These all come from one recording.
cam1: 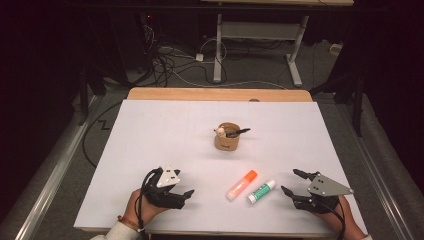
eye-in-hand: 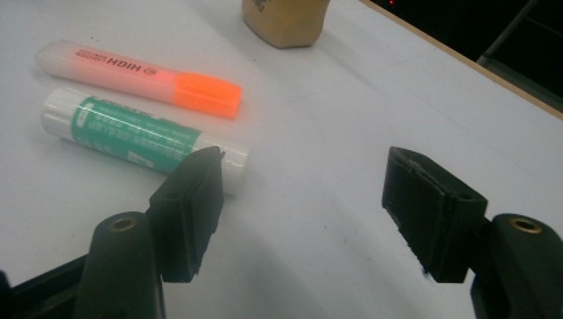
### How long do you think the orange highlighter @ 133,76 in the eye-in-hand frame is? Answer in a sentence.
Lengthwise, the orange highlighter @ 133,76 in the eye-in-hand frame comes in at around 12.1 cm.

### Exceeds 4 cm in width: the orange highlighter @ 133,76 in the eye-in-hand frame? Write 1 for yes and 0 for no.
0

